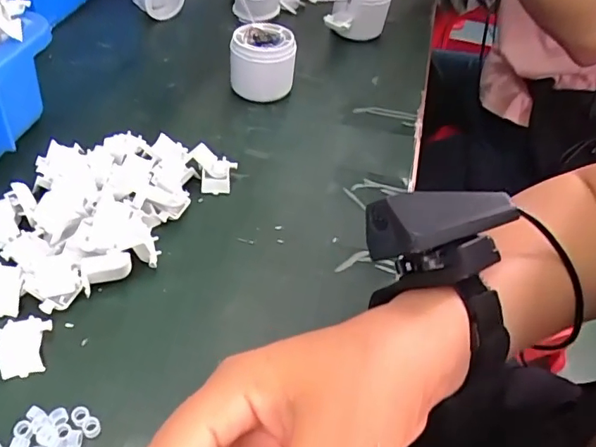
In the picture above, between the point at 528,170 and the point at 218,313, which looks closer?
the point at 218,313

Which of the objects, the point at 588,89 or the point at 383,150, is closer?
the point at 383,150

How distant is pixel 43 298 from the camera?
0.957 ft

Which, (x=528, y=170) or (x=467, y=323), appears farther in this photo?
(x=528, y=170)

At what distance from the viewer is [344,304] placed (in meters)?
0.33

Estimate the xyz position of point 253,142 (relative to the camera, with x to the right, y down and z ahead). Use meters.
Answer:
(-0.039, -0.068, 0.432)

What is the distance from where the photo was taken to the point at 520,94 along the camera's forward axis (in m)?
0.76

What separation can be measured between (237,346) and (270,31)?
0.966ft

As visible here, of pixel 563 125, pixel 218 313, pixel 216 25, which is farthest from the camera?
pixel 563 125

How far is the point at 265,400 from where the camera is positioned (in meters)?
0.19

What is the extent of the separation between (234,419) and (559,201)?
0.814 ft

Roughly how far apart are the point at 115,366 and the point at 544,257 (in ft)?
0.80

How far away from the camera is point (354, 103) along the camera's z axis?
484 millimetres

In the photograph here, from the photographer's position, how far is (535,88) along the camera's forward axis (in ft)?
2.38

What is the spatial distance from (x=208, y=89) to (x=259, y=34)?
0.228ft

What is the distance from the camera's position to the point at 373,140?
445mm

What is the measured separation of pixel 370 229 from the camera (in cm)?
24.3

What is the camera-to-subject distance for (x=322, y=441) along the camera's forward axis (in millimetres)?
175

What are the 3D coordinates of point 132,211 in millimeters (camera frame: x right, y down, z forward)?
(-111, -8, 331)

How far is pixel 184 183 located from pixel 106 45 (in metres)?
0.25

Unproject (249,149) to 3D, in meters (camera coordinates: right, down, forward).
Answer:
(-0.041, -0.062, 0.424)

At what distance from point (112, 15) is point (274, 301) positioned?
412 mm

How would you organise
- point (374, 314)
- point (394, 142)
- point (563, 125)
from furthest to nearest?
point (563, 125)
point (394, 142)
point (374, 314)
